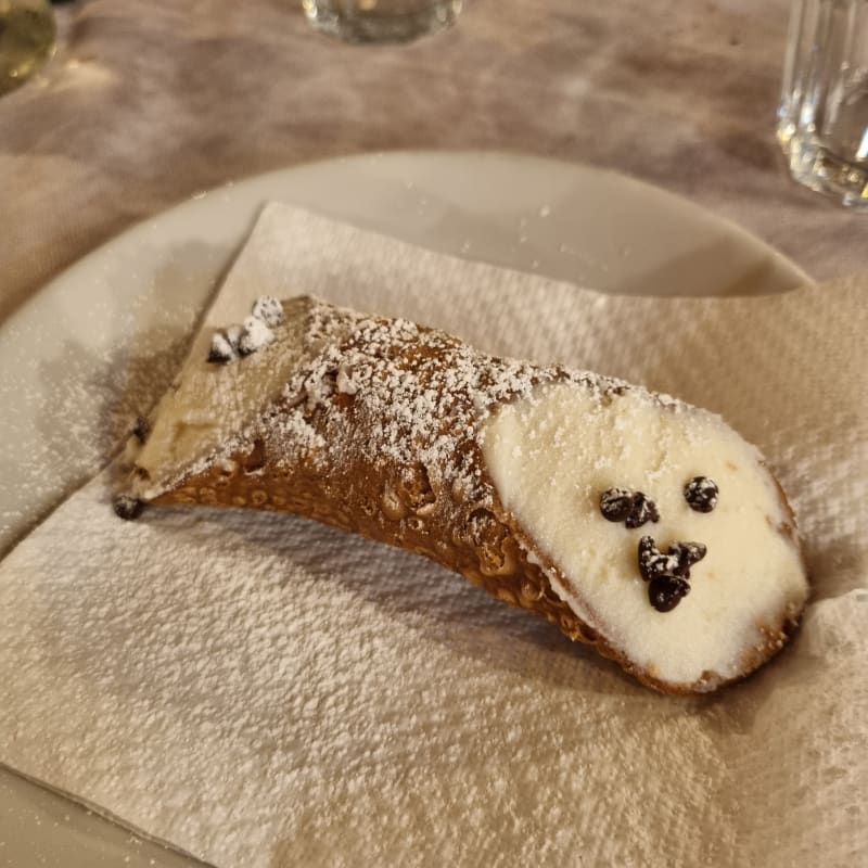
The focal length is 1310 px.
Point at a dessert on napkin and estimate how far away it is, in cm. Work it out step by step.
Pixel: (490, 481)
Edge pixels: (181, 378), (805, 584)
Apparent size = √((805 - 181)² + (584 - 378)²) = 657 px
True size ≈ 11.6 cm
Distance from the camera = focal length × true size / apparent size = 1310 × 11.6 / 657 = 23.1 cm
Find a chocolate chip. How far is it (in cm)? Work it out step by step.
Pixel: (628, 507)
Edge pixels: (600, 500), (659, 514)
Apparent size = √((659 - 600)² + (514 - 500)²) = 61 px
True size ≈ 1.0 cm
Distance from the camera = focal length × true size / apparent size = 1310 × 1.0 / 61 = 21.5 cm
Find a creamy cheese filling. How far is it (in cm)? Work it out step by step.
Pixel: (602, 552)
Edge pixels: (515, 403), (763, 637)
Apparent size = √((763 - 515)² + (637 - 403)²) = 341 px
True size ≈ 5.8 cm
Distance from the camera = focal length × true size / apparent size = 1310 × 5.8 / 341 = 22.3 cm
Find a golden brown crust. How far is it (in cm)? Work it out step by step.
Pixel: (417, 490)
Edge pixels: (265, 412), (760, 664)
Apparent size = √((760 - 265)² + (664 - 412)²) = 555 px
True size ≈ 10.1 cm
Distance from the camera = focal length × true size / apparent size = 1310 × 10.1 / 555 = 23.8 cm
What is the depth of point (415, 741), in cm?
22.1
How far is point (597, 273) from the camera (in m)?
0.285
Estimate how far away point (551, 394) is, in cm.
23.5
